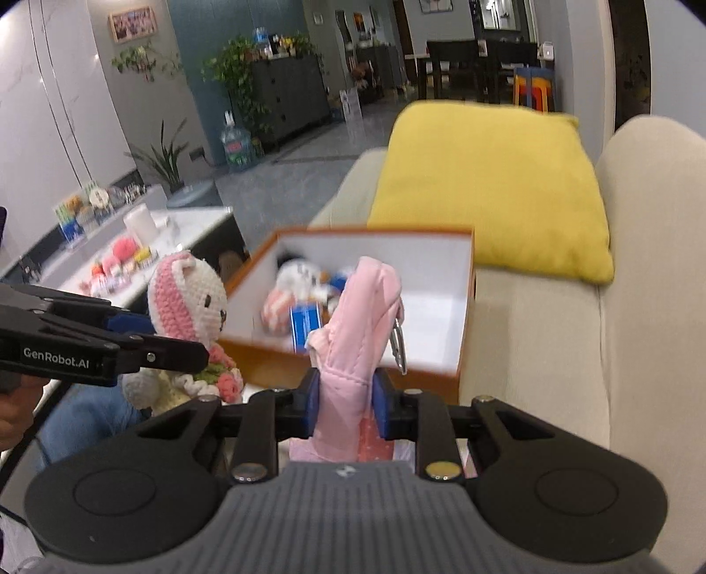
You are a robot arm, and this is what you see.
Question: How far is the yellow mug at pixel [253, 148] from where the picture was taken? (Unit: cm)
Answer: I don't see a yellow mug.

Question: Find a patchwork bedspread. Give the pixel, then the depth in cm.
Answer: I can't find the patchwork bedspread in this picture.

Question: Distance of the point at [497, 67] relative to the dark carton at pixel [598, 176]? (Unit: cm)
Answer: I'd need a view that shows the dark carton, and this one doesn't.

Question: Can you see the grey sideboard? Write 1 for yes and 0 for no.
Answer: 1

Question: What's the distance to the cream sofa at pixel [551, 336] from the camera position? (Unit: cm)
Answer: Roughly 38.4 cm from the viewpoint.

